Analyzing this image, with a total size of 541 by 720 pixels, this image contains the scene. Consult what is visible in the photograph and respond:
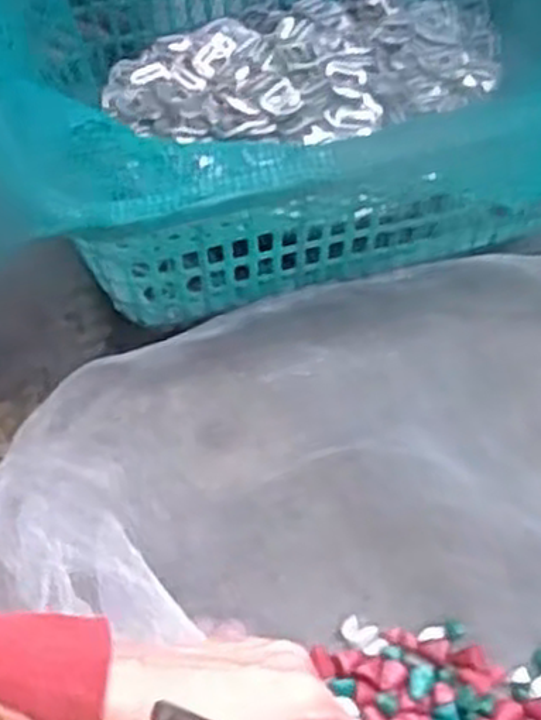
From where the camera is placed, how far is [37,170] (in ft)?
1.747

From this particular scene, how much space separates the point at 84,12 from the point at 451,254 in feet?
1.143

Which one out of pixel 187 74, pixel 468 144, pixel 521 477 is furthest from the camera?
pixel 187 74

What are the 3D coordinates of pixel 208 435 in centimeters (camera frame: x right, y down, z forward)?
(-3.9, 4.7, 64.6)

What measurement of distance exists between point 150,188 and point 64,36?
1.004ft

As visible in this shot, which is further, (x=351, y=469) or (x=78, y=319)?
(x=78, y=319)

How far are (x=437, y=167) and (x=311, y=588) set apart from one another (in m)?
0.248

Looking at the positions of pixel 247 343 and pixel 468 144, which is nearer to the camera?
pixel 468 144

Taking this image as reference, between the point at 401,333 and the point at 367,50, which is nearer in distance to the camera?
the point at 401,333

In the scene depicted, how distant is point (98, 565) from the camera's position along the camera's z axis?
1.537ft

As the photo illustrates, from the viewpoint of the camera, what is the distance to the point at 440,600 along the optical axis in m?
0.580

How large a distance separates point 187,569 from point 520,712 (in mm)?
196

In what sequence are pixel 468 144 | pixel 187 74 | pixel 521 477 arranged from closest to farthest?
pixel 468 144
pixel 521 477
pixel 187 74

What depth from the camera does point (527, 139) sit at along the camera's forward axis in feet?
1.832

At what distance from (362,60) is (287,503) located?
0.344 meters

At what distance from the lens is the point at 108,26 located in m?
0.786

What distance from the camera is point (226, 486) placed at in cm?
62.6

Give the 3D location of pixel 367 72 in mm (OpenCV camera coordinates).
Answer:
(72, -211, 741)

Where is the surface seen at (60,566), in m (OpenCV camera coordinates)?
(-0.094, 0.092, 0.468)

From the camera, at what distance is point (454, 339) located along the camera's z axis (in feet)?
2.168

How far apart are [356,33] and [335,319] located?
25.3 centimetres

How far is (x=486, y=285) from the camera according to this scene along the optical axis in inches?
25.88

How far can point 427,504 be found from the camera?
0.585 m
